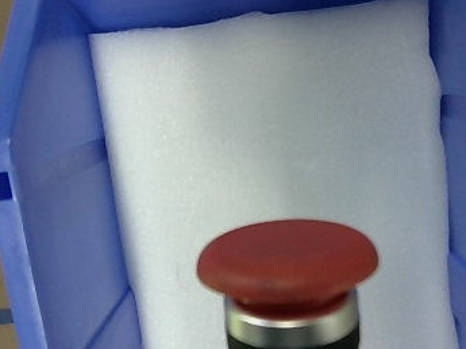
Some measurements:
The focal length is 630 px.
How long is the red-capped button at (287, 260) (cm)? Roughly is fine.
approximately 4 centimeters
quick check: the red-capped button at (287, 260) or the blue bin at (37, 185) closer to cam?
the red-capped button
